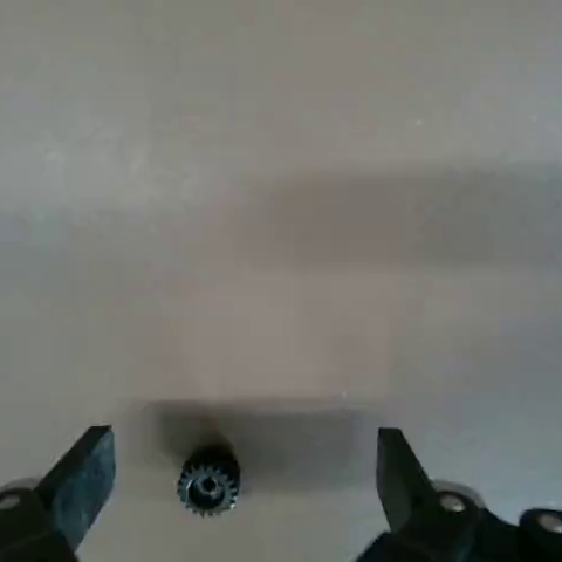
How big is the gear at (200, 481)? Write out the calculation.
True size: about 2.1 cm
Endpoints: (179, 481), (239, 481)
Size in the image = 239 - 179 = 60 px
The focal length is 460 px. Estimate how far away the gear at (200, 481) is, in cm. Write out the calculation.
Distance = focal length * true size / size in the image = 460 * 2.1 / 60 = 16.1 cm
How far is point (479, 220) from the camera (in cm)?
14.4
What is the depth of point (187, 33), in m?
0.14
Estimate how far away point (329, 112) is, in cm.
14.1
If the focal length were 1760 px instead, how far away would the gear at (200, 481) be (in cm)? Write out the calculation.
Distance = focal length * true size / size in the image = 1760 * 2.1 / 60 = 61.6 cm
